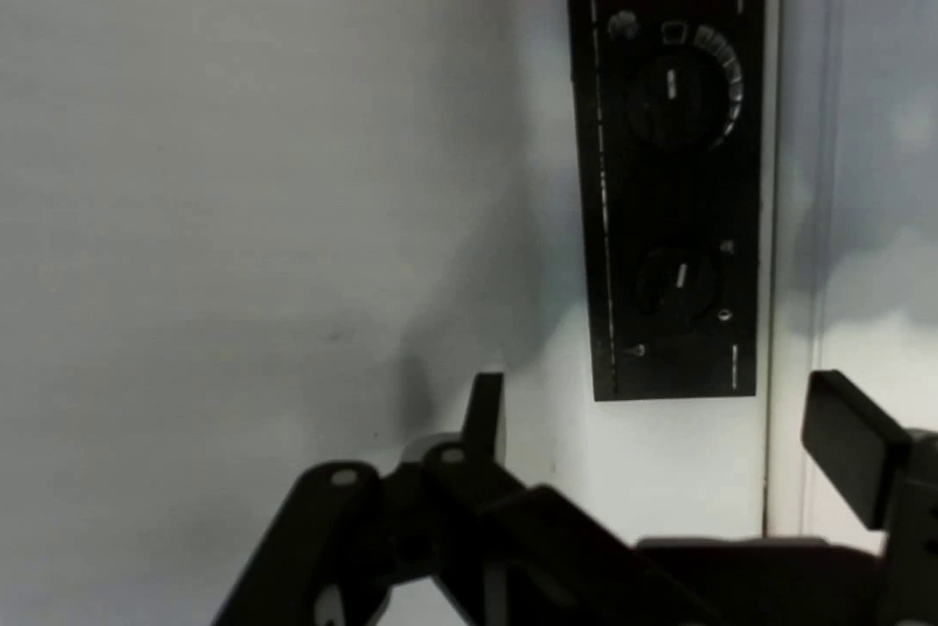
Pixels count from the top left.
The span of the round knob at [676, 101] from edge to edge is three centimetres.
The scene depth at the round knob at [676, 101] is seventeen centimetres.
